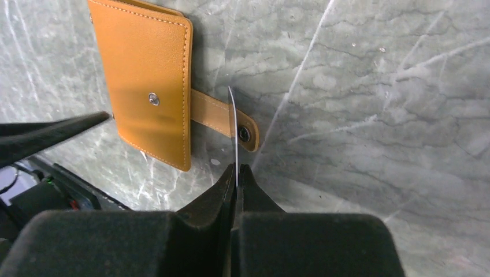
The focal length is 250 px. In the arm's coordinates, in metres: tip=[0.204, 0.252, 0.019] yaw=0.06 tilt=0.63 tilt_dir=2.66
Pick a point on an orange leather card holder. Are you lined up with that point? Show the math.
Orange leather card holder: at (143, 31)
Spot straight below the gripper: (250, 158)
Gap right in the image ≈ -0.062 m
Gap up in the image ≈ 0.071 m
Image right, in the arm's axes = (cos(yaw), sin(yaw)) = (cos(0.06), sin(0.06)) = (0.998, 0.060)
Image up, in the arm's axes = (-sin(yaw), cos(yaw)) = (-0.060, 0.998)
Move = gap right × image right + gap up × image up = -0.062 × (0.998, 0.060) + 0.071 × (-0.060, 0.998) = (-0.066, 0.067) m
New position = tip + move = (0.204, 0.252) + (-0.066, 0.067) = (0.138, 0.319) m
Distance to move = √((-0.066)² + 0.067²) = 0.094 m
Lined up (within 0.02 m)? 0.094 ≥ 0.02, so no
